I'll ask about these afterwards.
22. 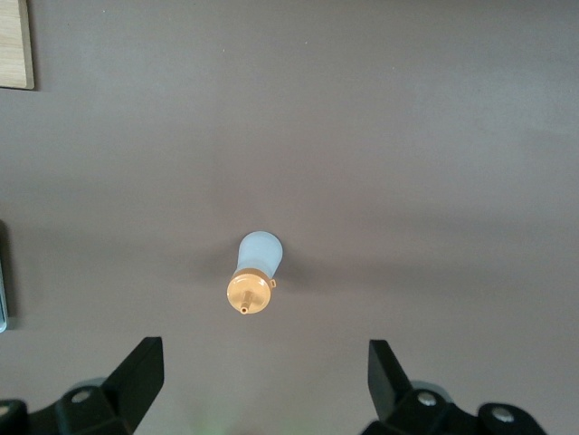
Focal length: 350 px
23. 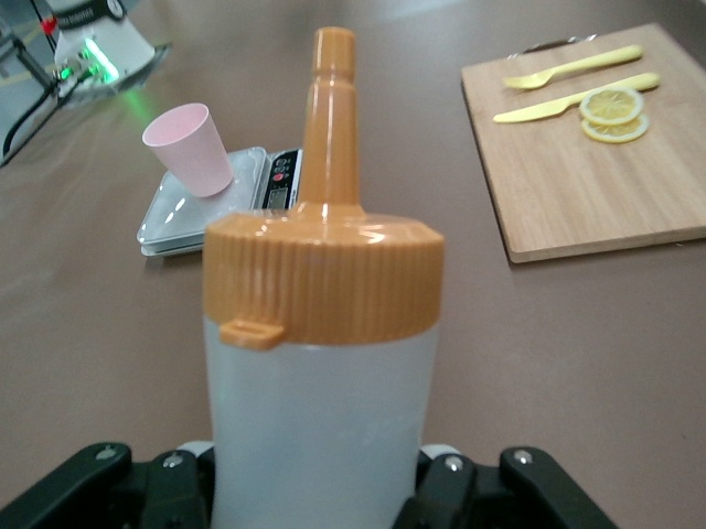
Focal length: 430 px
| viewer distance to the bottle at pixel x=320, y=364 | 0.080 metres |
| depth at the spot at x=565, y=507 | 0.094 metres |
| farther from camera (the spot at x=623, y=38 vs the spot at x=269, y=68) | the spot at x=269, y=68 |
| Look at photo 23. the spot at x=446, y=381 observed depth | 0.332 metres |
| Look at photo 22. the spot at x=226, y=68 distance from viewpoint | 0.506 metres |
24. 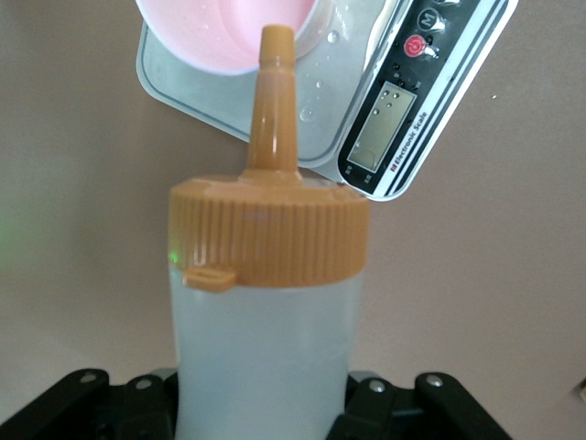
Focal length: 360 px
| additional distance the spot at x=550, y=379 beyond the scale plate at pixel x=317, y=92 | 0.071 metres |
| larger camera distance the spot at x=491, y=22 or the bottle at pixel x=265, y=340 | the spot at x=491, y=22 |
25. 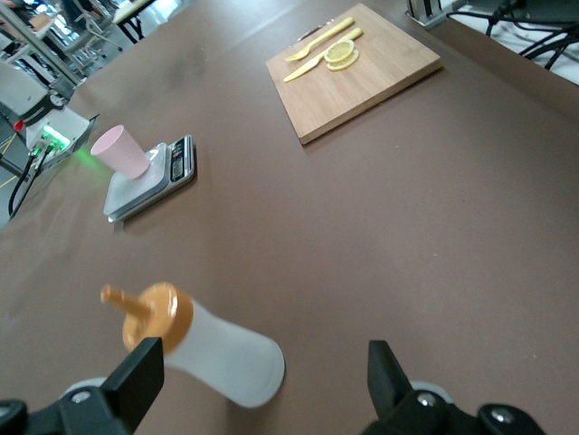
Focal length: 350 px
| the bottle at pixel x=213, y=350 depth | 0.286 metres |
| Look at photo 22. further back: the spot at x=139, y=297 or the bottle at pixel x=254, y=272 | the spot at x=139, y=297 |
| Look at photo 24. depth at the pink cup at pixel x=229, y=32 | 0.194 metres |
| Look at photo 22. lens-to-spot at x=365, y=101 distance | 0.515 metres |
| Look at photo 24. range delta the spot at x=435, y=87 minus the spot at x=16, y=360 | -0.250 metres |
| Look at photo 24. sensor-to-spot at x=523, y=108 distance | 0.221 metres |
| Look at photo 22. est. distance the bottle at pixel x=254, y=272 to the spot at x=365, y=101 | 0.297 metres |
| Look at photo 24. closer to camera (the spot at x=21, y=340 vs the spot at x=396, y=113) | the spot at x=396, y=113 |
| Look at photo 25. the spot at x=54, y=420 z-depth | 0.097 metres |
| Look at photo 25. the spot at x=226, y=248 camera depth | 0.503 metres |
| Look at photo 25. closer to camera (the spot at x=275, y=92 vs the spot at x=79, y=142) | the spot at x=275, y=92 |
